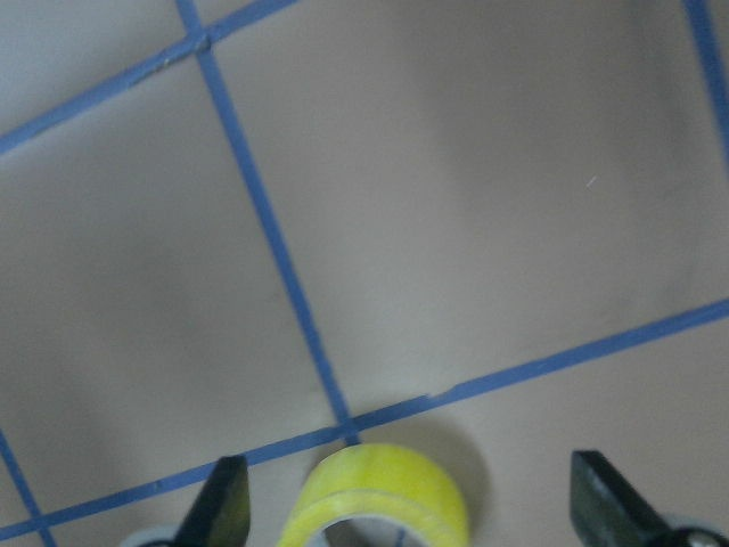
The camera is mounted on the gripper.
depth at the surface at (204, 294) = 12.7 inches
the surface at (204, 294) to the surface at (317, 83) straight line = 5.5 inches
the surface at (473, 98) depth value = 11.0 inches
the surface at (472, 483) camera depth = 12.8 inches
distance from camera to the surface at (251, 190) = 12.0 inches
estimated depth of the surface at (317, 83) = 11.4 inches
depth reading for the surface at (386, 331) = 12.3 inches
